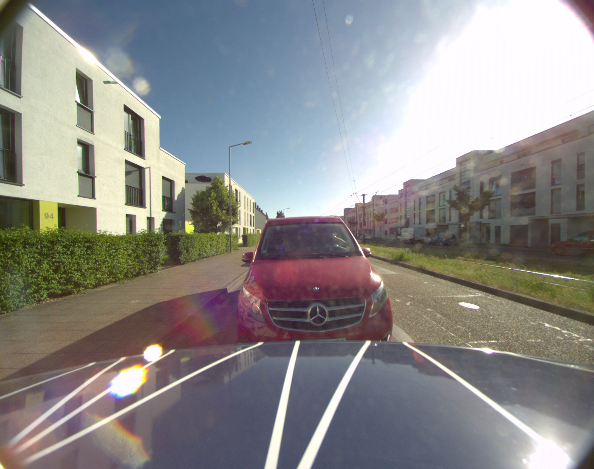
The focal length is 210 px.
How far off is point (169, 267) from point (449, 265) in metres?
12.8

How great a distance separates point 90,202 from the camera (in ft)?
29.6

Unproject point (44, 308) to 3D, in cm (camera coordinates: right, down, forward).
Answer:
(-542, 153, 445)

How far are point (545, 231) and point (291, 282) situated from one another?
1145 inches

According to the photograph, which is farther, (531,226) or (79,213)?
(531,226)

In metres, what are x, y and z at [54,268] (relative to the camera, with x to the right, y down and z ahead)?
(-5.23, 0.67, 4.47)

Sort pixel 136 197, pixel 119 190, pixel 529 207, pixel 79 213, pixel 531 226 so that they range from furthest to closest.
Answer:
1. pixel 529 207
2. pixel 531 226
3. pixel 136 197
4. pixel 119 190
5. pixel 79 213

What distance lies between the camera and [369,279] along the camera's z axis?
2824 millimetres

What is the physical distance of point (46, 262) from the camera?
4335 mm

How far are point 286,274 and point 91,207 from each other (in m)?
11.0

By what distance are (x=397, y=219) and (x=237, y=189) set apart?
148 feet

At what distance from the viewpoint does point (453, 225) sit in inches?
1315

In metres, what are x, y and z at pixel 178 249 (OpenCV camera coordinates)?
(-5.40, 0.60, 9.43)

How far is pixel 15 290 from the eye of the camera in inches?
152

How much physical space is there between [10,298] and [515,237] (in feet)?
120

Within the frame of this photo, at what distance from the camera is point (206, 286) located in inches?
256

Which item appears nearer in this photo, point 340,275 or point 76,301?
point 340,275

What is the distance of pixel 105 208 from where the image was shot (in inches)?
380

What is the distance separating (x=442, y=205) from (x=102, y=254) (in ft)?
142

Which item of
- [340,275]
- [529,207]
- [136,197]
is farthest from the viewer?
[529,207]

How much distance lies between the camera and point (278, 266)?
10.2 ft

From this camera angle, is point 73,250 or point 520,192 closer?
point 73,250

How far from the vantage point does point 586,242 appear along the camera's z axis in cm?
1278
